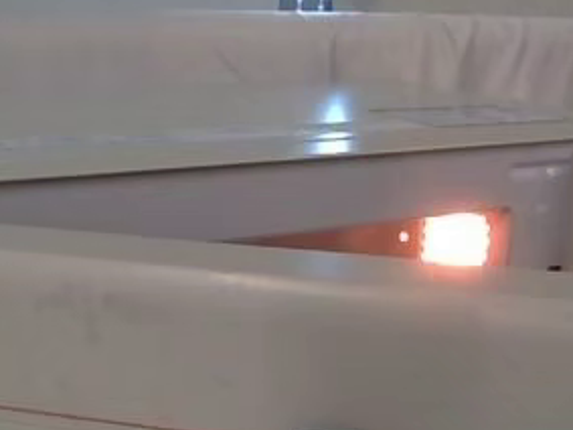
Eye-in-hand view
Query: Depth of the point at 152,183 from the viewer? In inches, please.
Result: 10.8 inches
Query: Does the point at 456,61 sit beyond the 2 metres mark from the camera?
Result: no
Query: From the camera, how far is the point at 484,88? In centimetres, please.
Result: 73.3 centimetres
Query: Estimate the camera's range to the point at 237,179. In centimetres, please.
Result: 28.7 centimetres
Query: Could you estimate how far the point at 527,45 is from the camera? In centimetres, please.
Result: 75.3 centimetres
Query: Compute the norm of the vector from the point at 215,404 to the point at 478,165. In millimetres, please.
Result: 199 millimetres
